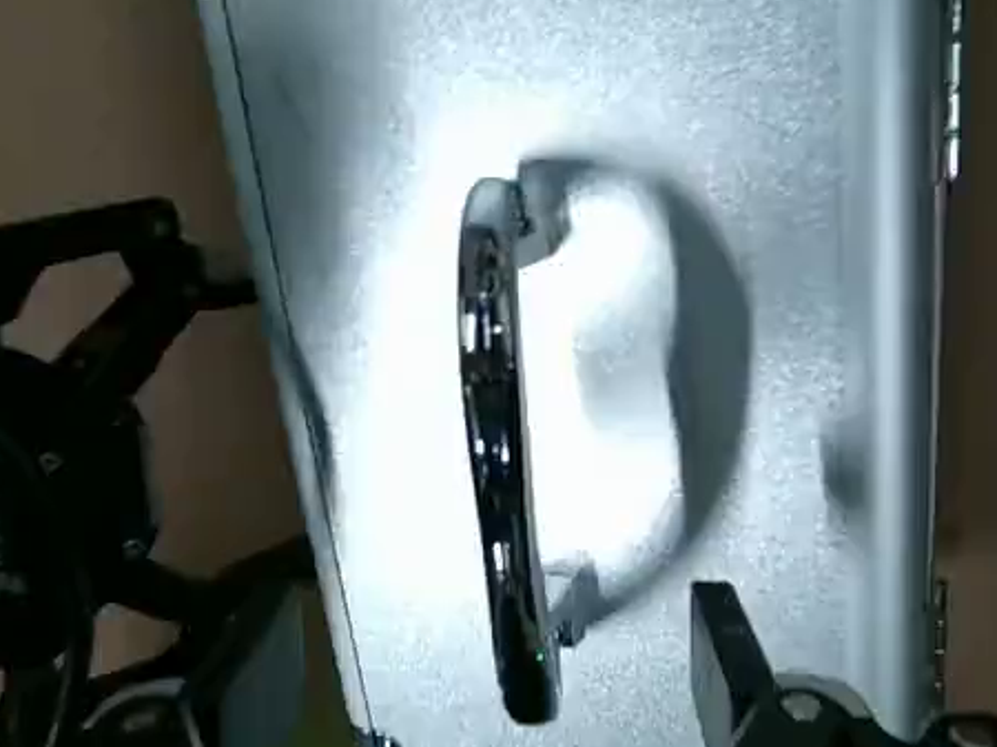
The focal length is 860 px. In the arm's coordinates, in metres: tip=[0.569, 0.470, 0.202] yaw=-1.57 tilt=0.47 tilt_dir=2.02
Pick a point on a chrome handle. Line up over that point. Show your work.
Chrome handle: pixel (497, 459)
Spot straight below the gripper: (505, 600)
Gap right in the image ≈ -0.001 m
Gap up in the image ≈ 0.028 m
Image right, in the arm's axes = (cos(yaw), sin(yaw)) = (cos(-1.57), sin(-1.57)) = (0.001, -1.000)
Image up, in the arm's axes = (-sin(yaw), cos(yaw)) = (1.000, 0.001)
Move = gap right × image right + gap up × image up = -0.001 × (0.001, -1.000) + 0.028 × (1.000, 0.001) = (0.028, 0.001) m
Goal = tip + move = (0.569, 0.470) + (0.028, 0.001) = (0.597, 0.471) m
Distance to move = √(0.028² + 0.001²) = 0.028 m
Already lined up (within 0.02 m)? 0.028 ≥ 0.02, so no
